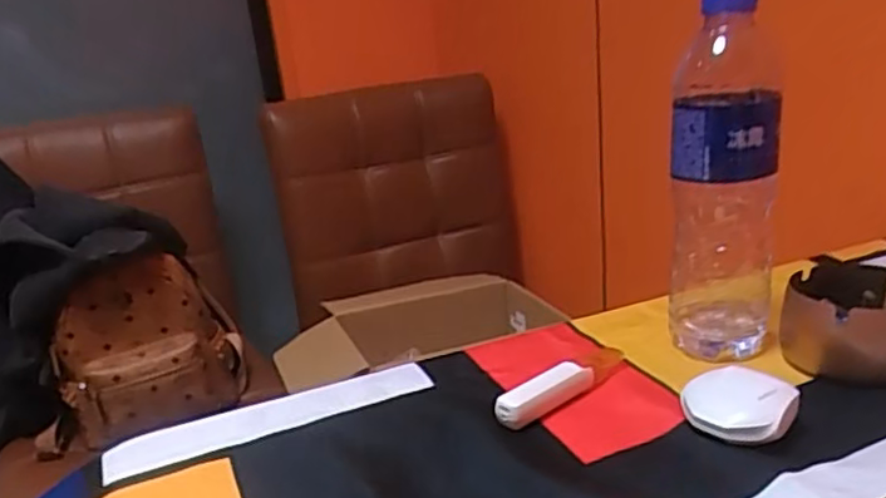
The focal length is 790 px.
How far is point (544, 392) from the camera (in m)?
0.460
